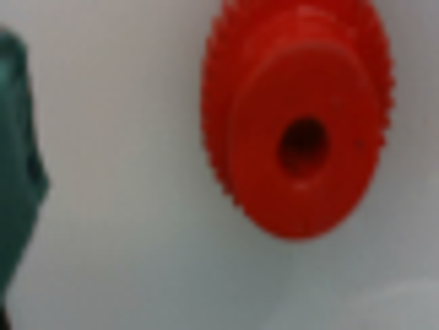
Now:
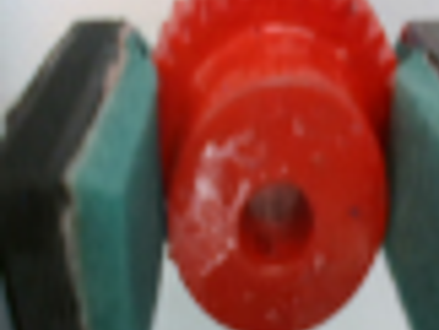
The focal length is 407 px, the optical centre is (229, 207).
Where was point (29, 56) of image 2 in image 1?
out of view
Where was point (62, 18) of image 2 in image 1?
out of view
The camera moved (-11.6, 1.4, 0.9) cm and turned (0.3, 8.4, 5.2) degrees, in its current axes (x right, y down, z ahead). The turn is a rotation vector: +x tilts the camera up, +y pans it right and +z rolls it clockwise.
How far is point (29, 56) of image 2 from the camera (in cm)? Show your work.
Same point in image 1: out of view, so can't triangulate
Depth ≈ 22.3 cm
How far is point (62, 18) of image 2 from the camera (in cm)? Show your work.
Same point in image 1: out of view, so can't triangulate
Depth ≈ 21.9 cm
